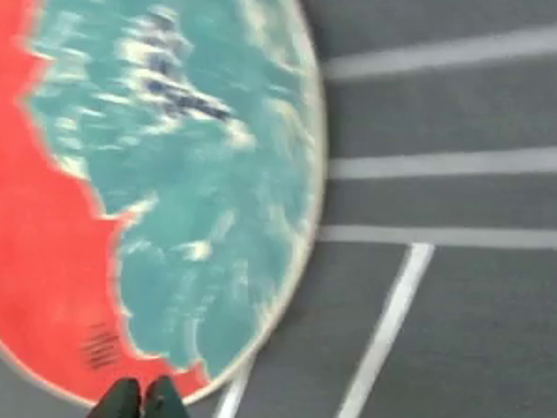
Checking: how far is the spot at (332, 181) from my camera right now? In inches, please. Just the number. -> 9.6
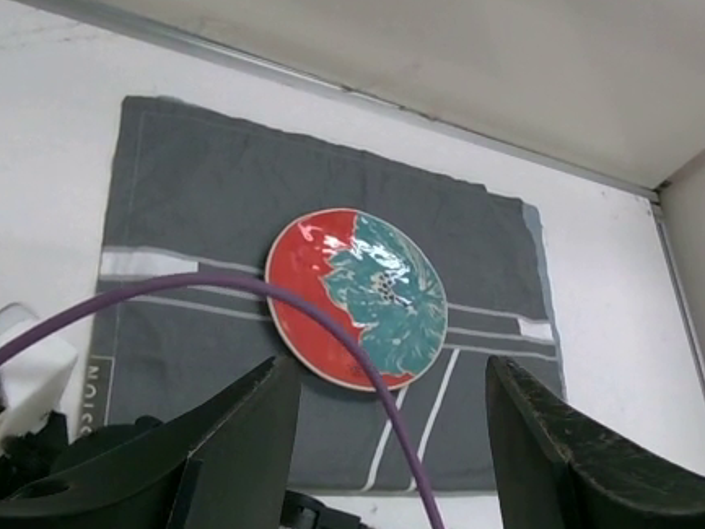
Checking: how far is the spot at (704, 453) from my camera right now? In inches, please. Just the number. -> 33.2
